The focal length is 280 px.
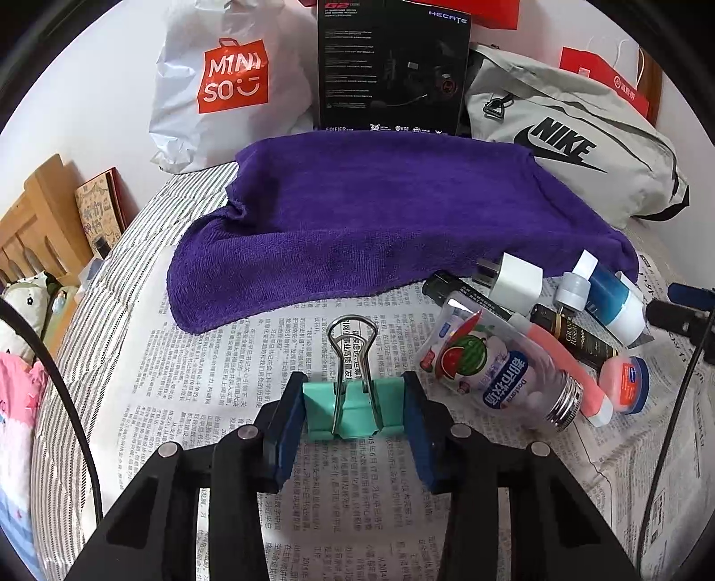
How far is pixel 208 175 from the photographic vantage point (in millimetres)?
288

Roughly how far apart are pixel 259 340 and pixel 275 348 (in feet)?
0.034

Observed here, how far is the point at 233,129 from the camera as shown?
0.855 feet

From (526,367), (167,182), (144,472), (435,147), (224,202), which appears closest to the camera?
(144,472)

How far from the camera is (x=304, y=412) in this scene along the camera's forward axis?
104mm

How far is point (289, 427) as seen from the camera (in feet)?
0.261

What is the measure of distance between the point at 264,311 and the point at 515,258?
15.4 cm

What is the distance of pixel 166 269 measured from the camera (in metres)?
0.175

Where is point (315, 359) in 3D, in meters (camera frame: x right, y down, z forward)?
(-0.019, 0.025, 0.134)

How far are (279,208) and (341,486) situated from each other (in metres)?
0.205

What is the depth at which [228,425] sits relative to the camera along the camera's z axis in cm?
11.0

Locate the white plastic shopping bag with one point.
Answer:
(215, 85)

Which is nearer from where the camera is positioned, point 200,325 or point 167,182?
point 200,325

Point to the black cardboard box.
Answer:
(393, 67)

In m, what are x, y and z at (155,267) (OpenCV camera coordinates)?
(-0.160, -0.035, 0.178)

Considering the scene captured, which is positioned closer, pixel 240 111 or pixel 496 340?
pixel 496 340

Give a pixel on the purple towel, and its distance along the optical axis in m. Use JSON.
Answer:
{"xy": [380, 210], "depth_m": 0.210}

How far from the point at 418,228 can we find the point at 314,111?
321mm

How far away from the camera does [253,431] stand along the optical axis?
2.88 inches

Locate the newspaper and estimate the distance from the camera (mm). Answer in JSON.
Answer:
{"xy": [250, 358], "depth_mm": 134}

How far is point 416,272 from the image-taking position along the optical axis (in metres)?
0.154
